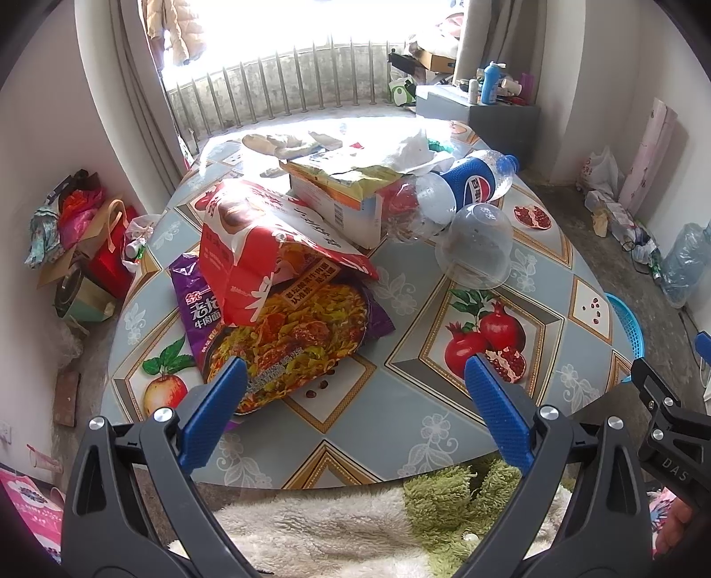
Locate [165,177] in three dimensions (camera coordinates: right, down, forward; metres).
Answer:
(-1.025, -0.561, 1.102)

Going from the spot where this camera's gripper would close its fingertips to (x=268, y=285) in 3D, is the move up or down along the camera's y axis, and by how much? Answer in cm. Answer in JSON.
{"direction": "up", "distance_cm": 3.3}

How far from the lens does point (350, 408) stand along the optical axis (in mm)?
191

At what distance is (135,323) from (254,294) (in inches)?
7.94

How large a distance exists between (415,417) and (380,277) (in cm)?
13.5

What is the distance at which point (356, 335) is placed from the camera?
218 millimetres

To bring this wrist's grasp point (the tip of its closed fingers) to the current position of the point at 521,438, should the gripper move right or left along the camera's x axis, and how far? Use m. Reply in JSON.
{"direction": "right", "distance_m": 0.048}

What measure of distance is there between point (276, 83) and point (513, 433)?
2.510 meters

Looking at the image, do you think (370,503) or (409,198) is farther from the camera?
(409,198)

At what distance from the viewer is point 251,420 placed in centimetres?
18.7

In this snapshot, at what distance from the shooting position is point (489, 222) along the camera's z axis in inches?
8.69

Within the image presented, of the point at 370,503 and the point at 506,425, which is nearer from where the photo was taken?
the point at 506,425

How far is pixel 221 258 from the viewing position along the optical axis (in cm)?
20.4

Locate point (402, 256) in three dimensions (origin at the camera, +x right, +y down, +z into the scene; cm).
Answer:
(4.5, -2.8, 27.8)

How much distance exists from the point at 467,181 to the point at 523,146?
1259mm

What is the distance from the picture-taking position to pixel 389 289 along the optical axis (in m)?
0.255

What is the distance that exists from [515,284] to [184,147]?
5.253ft

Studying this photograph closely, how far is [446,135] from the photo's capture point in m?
0.462

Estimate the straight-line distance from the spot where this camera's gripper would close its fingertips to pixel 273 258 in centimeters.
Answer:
8.4

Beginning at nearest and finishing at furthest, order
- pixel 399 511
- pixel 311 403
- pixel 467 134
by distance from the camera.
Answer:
1. pixel 399 511
2. pixel 311 403
3. pixel 467 134

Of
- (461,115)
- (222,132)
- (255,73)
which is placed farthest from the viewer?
(222,132)

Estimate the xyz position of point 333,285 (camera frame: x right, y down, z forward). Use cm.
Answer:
(-2.3, 0.2, 24.0)

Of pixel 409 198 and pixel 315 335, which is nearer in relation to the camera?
pixel 315 335

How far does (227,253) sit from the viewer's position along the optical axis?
0.191 metres

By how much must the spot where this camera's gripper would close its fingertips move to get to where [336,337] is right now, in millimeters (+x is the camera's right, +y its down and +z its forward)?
(-17, 8, 83)

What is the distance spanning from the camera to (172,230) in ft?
1.119

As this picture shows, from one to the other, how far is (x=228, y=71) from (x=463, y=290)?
2.486 m
